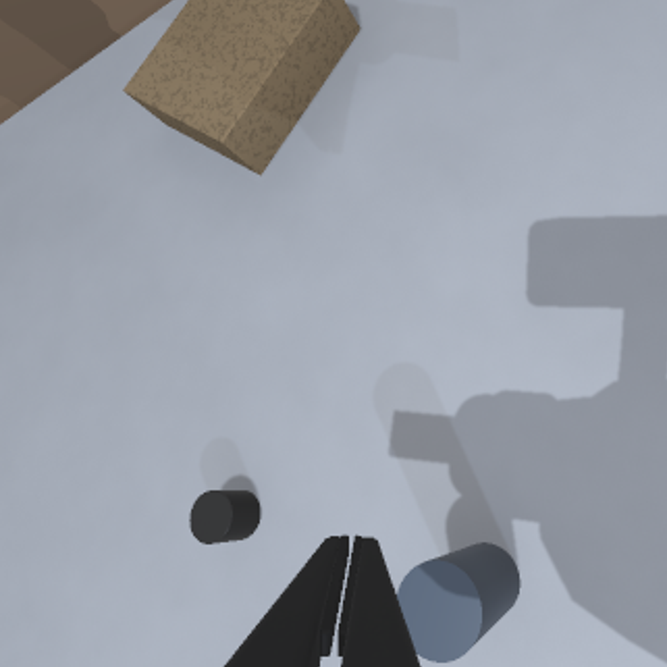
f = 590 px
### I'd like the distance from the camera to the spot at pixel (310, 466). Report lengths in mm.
280 millimeters

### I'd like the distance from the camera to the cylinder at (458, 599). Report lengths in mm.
175 millimeters

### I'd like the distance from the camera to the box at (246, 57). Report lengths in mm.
313 millimeters

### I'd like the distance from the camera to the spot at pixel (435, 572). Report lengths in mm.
180 millimeters

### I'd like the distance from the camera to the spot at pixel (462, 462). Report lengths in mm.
248 millimeters

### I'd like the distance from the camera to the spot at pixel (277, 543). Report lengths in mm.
278 millimeters

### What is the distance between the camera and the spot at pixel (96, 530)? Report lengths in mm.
325 millimeters

